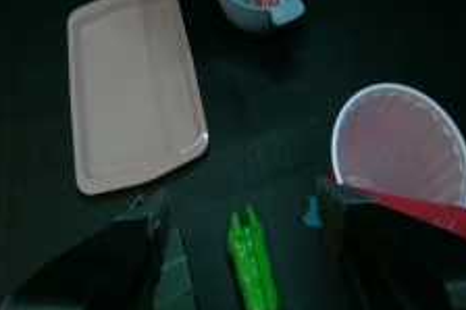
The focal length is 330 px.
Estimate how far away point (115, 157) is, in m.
0.371
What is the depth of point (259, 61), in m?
0.421
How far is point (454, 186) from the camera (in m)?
0.245
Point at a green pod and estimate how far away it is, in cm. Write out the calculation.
Position in the image: (252, 271)
Edge pixels: (235, 276), (272, 268)
Size in pixels = sqrt((272 - 235)^2 + (276 - 268)^2) = 38 px
True size: about 3.4 cm
Distance = focal length * true size / size in pixels = 330 * 3.4 / 38 = 29.5 cm
